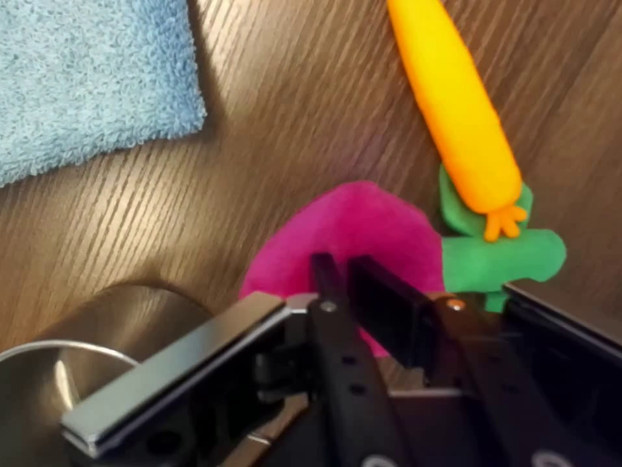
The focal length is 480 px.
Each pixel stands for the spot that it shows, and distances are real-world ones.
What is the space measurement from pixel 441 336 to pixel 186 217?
12.2cm

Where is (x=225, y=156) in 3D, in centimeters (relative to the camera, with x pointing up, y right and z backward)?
(3.1, -3.5, -19.2)

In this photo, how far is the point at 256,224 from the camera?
197 mm

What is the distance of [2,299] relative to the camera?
0.688ft

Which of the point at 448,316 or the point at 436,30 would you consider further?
the point at 436,30

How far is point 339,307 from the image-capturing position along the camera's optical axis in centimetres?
11.7

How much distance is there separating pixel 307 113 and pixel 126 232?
0.09 m

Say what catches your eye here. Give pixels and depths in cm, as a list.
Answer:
- red plush toy [355,209]: 16.5 cm

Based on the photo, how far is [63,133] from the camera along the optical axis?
0.17m

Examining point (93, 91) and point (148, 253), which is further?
point (148, 253)

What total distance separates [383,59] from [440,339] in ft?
0.37

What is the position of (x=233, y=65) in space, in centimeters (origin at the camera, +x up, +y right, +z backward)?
(6.6, -3.0, -18.4)

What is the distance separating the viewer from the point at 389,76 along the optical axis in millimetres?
182

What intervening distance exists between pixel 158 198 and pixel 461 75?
0.12 m

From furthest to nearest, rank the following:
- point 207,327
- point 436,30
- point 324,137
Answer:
point 324,137 > point 436,30 > point 207,327

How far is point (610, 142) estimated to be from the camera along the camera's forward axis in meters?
0.18

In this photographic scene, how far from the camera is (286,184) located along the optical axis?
19.3 cm

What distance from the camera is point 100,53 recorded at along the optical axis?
0.16 m
